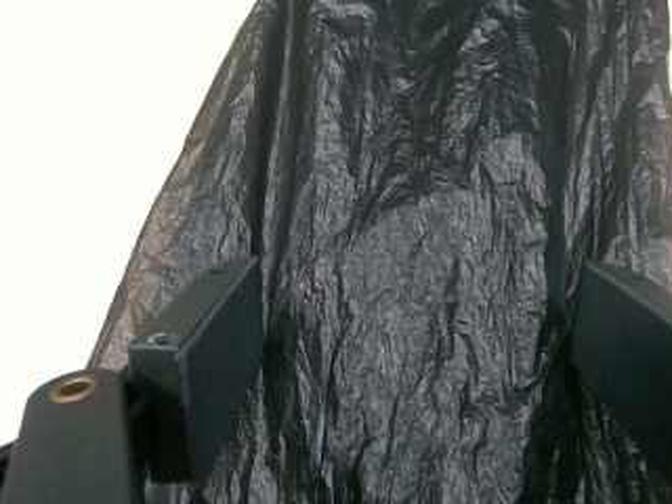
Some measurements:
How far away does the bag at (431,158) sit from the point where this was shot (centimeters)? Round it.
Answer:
11
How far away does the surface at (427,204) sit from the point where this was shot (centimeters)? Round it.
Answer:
11
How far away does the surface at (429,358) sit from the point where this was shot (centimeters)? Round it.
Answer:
9
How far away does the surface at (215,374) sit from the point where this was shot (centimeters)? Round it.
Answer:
7
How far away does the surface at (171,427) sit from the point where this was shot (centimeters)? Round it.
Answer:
7
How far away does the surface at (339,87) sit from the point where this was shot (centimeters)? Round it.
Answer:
13
